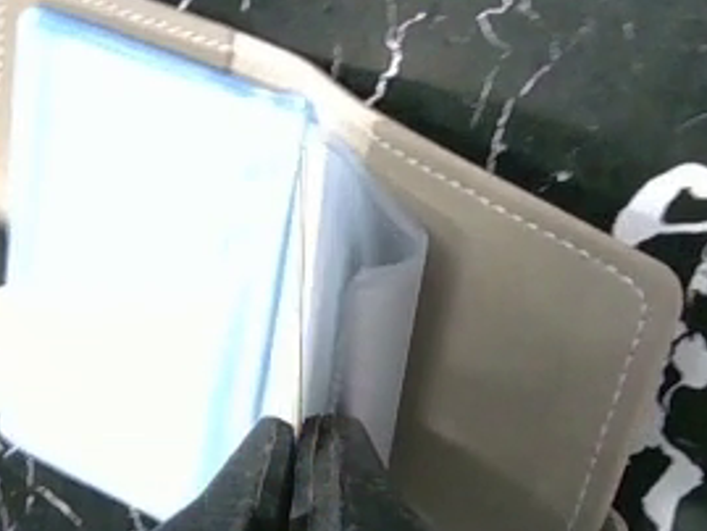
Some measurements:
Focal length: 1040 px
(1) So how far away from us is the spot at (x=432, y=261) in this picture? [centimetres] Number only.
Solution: 17.2
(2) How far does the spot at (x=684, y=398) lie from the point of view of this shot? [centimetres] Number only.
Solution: 16.4
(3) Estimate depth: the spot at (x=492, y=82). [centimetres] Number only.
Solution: 16.9
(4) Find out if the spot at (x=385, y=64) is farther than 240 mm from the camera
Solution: nope
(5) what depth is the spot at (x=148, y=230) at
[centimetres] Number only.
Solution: 20.4
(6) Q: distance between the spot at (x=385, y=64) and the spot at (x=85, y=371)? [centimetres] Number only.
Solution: 9.6
